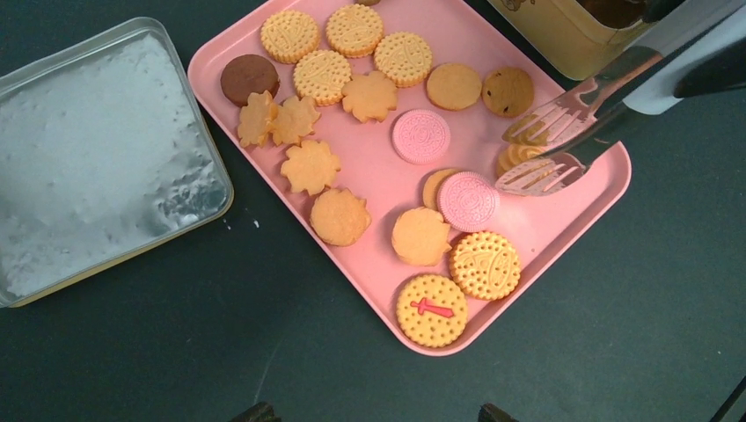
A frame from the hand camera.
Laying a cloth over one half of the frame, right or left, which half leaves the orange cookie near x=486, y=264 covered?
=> right
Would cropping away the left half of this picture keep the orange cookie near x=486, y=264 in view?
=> yes
